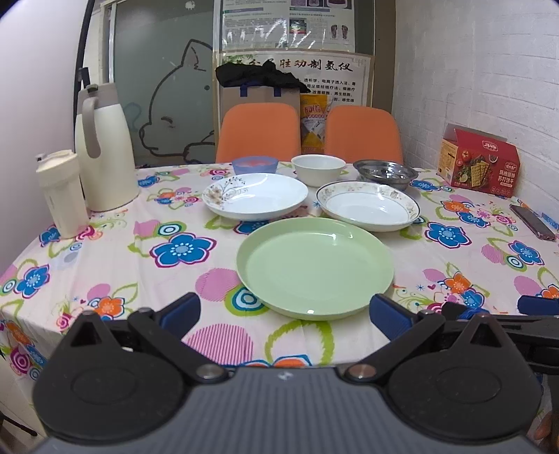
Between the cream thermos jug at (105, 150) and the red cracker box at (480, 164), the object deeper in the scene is the red cracker box.
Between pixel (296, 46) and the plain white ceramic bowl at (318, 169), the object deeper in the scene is pixel (296, 46).
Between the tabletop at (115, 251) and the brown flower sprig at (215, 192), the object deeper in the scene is the brown flower sprig.
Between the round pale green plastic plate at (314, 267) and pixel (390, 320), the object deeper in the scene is the round pale green plastic plate at (314, 267).
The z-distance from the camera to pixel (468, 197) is 54 centimeters.
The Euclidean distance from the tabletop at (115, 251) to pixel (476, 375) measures 42 centimeters.
